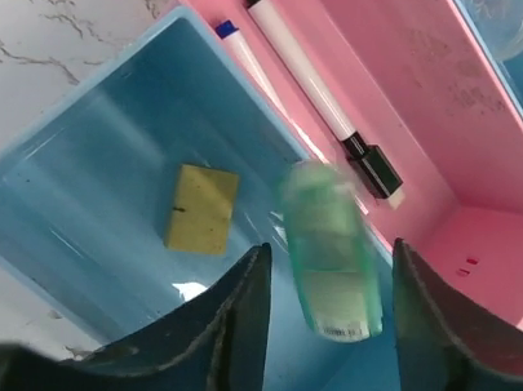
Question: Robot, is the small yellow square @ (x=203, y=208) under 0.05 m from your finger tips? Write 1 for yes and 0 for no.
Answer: 0

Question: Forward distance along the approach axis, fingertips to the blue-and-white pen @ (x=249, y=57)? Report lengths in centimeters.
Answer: 8.6 cm.

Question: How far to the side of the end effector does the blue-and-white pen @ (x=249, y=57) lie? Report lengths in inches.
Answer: 1.3 in left.

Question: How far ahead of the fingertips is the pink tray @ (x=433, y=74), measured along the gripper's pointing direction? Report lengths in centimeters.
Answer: 8.4 cm.

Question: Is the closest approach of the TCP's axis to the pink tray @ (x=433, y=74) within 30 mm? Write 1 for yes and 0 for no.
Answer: 0

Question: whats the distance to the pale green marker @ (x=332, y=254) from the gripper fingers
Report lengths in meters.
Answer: 0.015 m.

